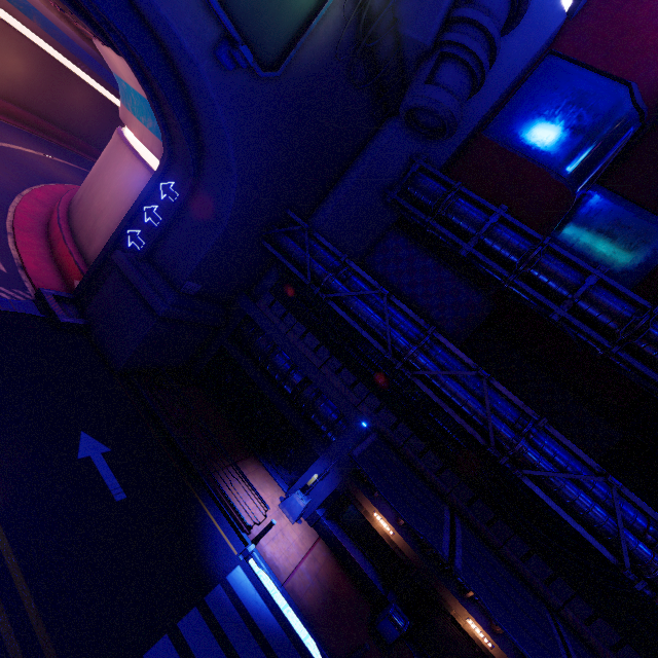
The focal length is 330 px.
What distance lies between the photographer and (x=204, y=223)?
1477 cm

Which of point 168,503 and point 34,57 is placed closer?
point 168,503

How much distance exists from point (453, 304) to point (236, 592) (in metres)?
15.5

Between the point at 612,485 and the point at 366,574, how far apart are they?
10233 millimetres

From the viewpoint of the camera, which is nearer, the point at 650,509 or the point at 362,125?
the point at 650,509

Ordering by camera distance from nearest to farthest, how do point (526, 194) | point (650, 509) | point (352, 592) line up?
1. point (650, 509)
2. point (352, 592)
3. point (526, 194)

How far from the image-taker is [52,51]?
3459 cm

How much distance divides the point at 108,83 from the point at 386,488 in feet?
180

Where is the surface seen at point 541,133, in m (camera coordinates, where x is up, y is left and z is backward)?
(10.62, -11.51, -17.84)

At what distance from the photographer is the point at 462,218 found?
1684 centimetres

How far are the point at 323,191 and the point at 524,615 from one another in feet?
61.7

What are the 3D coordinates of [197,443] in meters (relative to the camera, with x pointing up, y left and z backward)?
(-5.17, 5.91, -14.84)

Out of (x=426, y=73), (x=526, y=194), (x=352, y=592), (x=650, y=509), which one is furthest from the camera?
(x=526, y=194)

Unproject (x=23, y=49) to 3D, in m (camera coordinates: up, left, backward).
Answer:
(27.12, 29.72, -31.97)

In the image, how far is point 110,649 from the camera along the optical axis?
25.3 feet

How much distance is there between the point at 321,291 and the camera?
15.2m

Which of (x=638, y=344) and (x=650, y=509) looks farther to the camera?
(x=638, y=344)

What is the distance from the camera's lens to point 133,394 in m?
14.8

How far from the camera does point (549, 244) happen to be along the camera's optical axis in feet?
49.4

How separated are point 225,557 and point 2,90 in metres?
48.0

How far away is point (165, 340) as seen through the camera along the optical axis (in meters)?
15.9

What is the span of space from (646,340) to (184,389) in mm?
21412

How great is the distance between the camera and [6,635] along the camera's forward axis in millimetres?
6832
